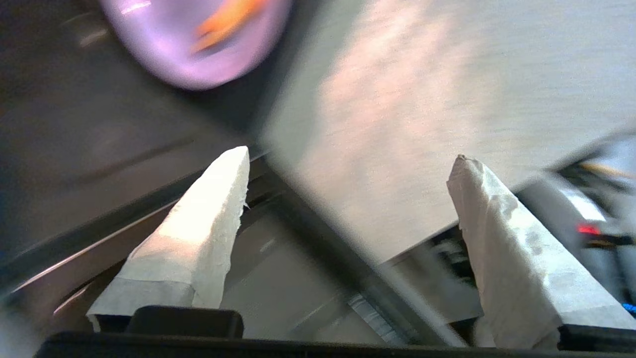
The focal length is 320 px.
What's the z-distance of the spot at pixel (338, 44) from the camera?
29.4 cm

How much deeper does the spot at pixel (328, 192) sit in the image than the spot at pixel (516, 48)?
13.8 cm

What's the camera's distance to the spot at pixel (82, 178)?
30.8 cm

